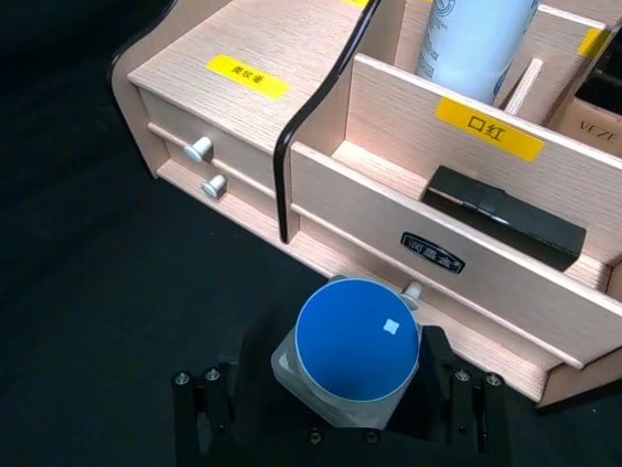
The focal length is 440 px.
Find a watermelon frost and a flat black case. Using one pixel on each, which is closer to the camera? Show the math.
Watermelon frost: pixel (356, 339), depth ≈ 18.6 cm
Flat black case: pixel (504, 213), depth ≈ 21.2 cm
Comparison: 18.6 < 21.2
Closer: watermelon frost
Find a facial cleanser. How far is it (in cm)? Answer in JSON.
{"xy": [489, 14], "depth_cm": 17.5}
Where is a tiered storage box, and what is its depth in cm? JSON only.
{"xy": [293, 36], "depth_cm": 26.2}
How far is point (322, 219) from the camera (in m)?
0.231
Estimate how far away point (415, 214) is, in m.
0.183
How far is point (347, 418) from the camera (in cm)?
18.8
